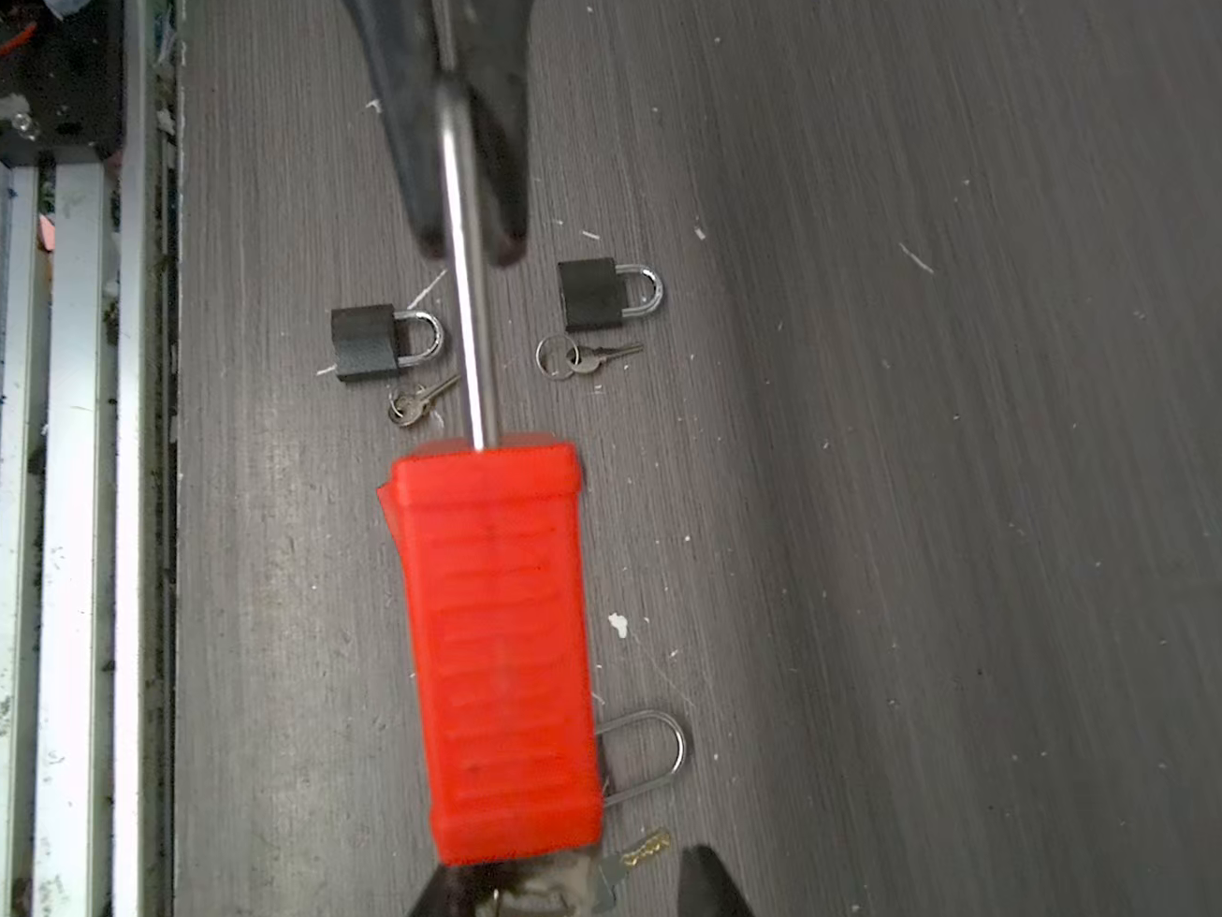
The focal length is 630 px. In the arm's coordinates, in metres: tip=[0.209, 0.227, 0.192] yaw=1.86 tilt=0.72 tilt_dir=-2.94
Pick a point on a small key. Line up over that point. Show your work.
Small key: at (409, 407)
Spot straight below the gripper: (544, 752)
Offset right in the image ≈ -0.065 m
Offset up in the image ≈ 0.145 m
Image right, in the arm's axes = (cos(yaw), sin(yaw)) = (cos(1.86), sin(1.86)) = (-0.285, 0.958)
Image up, in the arm's axes = (-sin(yaw), cos(yaw)) = (-0.958, -0.285)
Move = offset right · image right + offset up · image up = -0.065 · (-0.285, 0.958) + 0.145 · (-0.958, -0.285) = (-0.120, -0.104) m
Goal = tip + move = (0.209, 0.227) + (-0.120, -0.104) = (0.089, 0.123) m
Distance to move = √((-0.120)² + (-0.104)²) = 0.159 m
Lined up to begin with (within 0.02 m)? 0.159 ≥ 0.02, so no
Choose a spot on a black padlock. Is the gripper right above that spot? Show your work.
Black padlock: at (596, 306)
Spot straight below the gripper: (544, 752)
Offset right in the image ≈ 0.022 m
Offset up in the image ≈ 0.194 m
Image right, in the arm's axes = (cos(yaw), sin(yaw)) = (cos(1.86), sin(1.86)) = (-0.285, 0.958)
Image up, in the arm's axes = (-sin(yaw), cos(yaw)) = (-0.958, -0.285)
Move = offset right · image right + offset up · image up = 0.022 · (-0.285, 0.958) + 0.194 · (-0.958, -0.285) = (-0.192, -0.034) m
Goal = tip + move = (0.209, 0.227) + (-0.192, -0.034) = (0.017, 0.193) m
Distance to move = √((-0.192)² + (-0.034)²) = 0.195 m
Lined up (within 0.02 m)? 0.195 ≥ 0.02, so no
